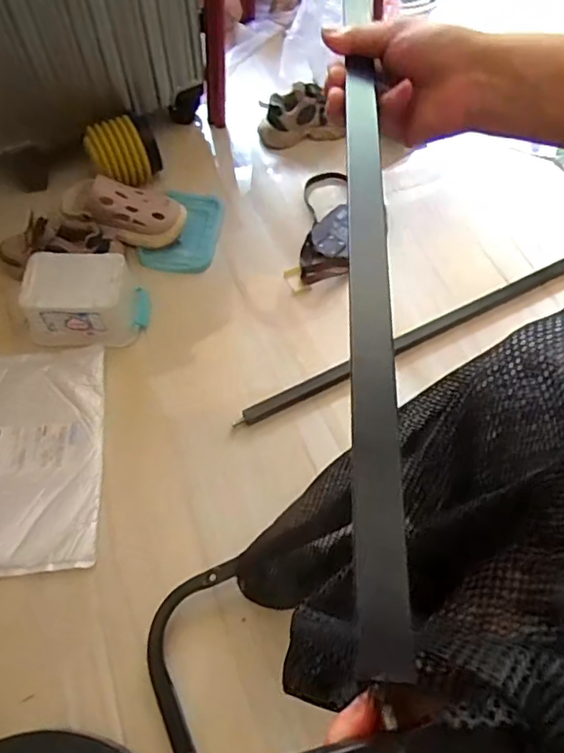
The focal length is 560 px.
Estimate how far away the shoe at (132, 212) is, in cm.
96.5
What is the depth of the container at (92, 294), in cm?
86.9
